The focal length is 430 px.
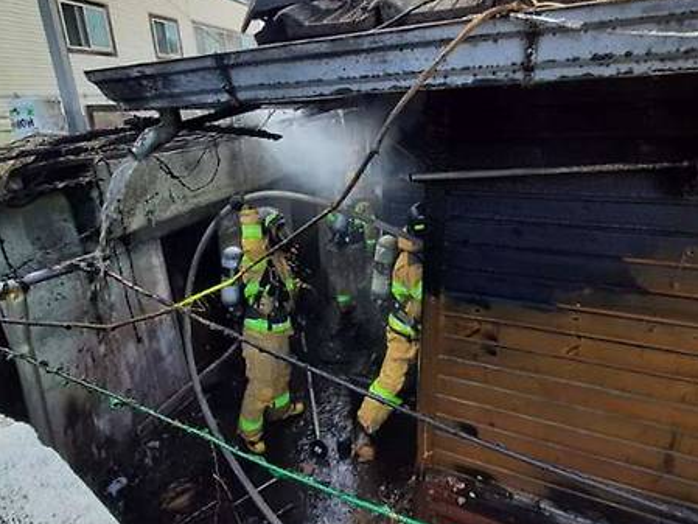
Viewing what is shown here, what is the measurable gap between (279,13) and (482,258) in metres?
2.63

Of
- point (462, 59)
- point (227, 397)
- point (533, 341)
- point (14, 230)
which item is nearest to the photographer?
point (462, 59)

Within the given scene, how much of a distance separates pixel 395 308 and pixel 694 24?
4.68 metres

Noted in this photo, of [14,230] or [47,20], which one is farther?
[47,20]

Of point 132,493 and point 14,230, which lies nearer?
point 14,230

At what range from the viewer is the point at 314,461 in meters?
6.52

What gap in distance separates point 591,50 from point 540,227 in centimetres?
170

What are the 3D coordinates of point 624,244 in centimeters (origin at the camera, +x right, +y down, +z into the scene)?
(202, -14, 318)

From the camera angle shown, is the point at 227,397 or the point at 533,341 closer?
the point at 533,341

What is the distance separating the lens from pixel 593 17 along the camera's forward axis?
5.90 ft

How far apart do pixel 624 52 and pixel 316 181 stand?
870 centimetres

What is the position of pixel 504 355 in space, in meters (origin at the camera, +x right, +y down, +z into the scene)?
(1.35, 0.79, 3.85)

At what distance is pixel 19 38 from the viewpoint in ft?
38.2

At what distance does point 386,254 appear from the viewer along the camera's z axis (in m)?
7.12

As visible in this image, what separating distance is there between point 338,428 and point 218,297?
3116 millimetres

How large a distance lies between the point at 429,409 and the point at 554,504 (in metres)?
1.35

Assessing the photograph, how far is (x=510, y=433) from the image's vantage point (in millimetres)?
4091

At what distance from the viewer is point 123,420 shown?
6444 millimetres

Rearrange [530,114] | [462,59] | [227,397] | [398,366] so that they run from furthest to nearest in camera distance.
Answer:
[227,397] → [398,366] → [530,114] → [462,59]

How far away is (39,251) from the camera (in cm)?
513

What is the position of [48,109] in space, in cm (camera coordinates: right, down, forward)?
(-918, -470, 1279)

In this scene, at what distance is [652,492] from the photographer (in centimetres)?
371

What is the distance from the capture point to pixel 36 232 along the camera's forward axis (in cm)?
508
